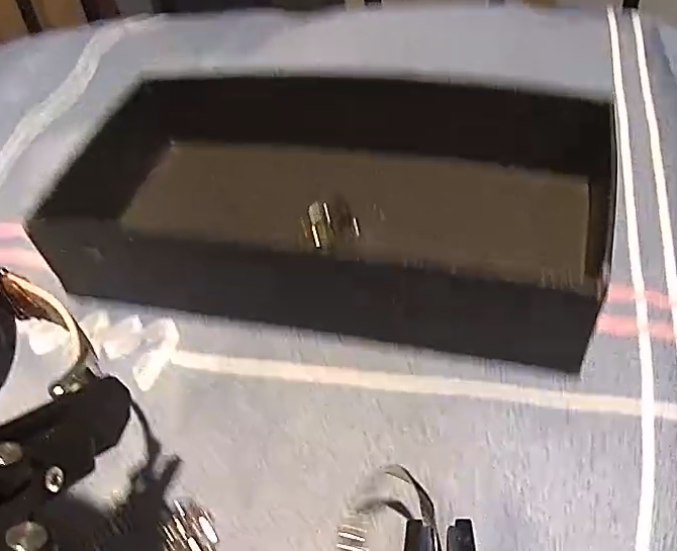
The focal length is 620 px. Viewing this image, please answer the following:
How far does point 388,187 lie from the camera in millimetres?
247

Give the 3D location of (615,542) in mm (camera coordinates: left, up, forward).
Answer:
(-74, -71, 144)

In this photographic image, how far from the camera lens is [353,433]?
0.18 m

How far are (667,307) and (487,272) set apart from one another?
0.255ft

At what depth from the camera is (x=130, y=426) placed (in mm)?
196

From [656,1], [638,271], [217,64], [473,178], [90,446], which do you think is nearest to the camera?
[90,446]

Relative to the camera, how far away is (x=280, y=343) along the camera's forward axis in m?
0.21

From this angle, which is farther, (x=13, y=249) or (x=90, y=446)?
(x=13, y=249)

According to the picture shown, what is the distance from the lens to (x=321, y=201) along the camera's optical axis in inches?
9.77

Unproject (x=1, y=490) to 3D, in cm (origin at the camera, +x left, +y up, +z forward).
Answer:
(6.5, -3.7, 10.0)

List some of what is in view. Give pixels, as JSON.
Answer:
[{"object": "thin silver bangle", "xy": [399, 509]}]

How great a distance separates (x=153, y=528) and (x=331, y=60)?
0.23 metres

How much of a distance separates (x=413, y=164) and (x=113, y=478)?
166 millimetres

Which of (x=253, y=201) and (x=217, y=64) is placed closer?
(x=253, y=201)

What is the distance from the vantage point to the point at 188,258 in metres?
0.19

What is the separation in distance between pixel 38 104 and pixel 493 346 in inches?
12.04

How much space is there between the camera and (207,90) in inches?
10.23

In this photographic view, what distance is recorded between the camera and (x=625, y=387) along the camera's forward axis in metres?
0.17
